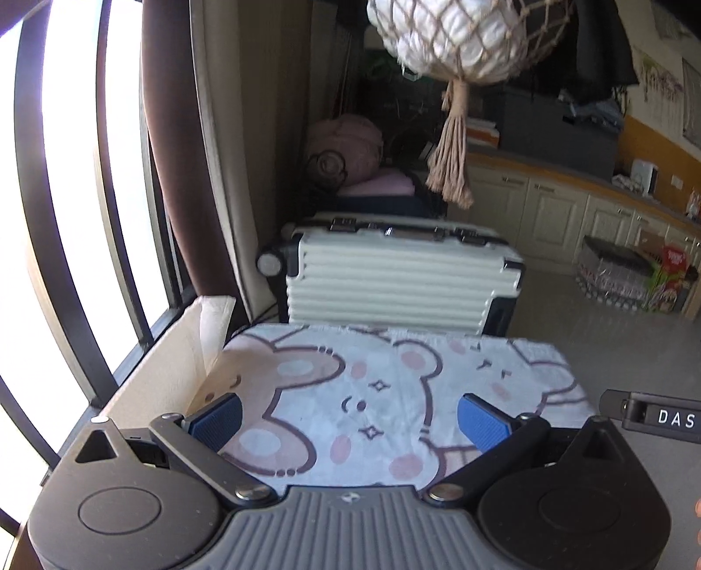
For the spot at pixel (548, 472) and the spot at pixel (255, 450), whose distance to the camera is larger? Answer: The spot at pixel (255, 450)
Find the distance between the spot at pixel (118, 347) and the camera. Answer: 16.8 inches
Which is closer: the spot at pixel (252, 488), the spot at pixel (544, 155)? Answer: The spot at pixel (252, 488)
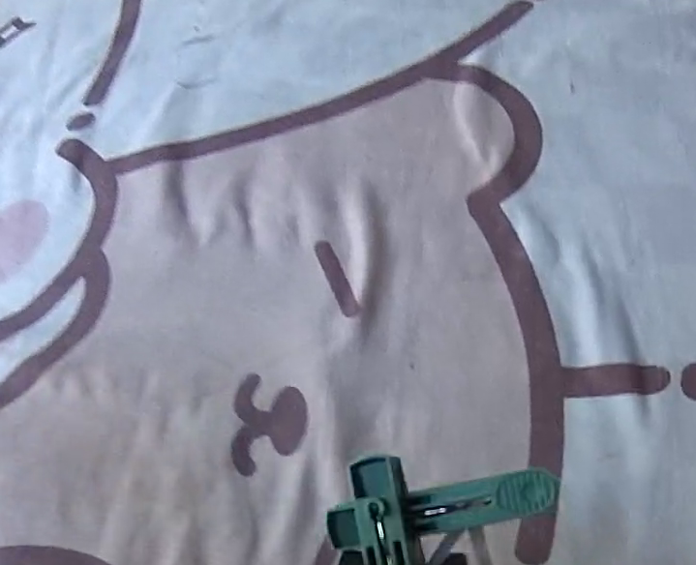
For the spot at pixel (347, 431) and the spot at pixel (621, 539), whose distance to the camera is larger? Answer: The spot at pixel (347, 431)
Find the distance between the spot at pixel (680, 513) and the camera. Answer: 8.4 inches
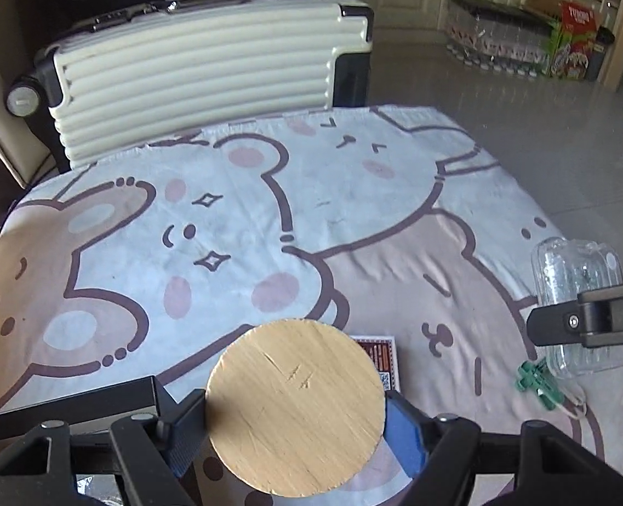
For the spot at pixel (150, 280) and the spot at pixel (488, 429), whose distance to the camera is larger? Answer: The spot at pixel (150, 280)
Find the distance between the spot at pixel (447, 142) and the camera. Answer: 22.5 inches
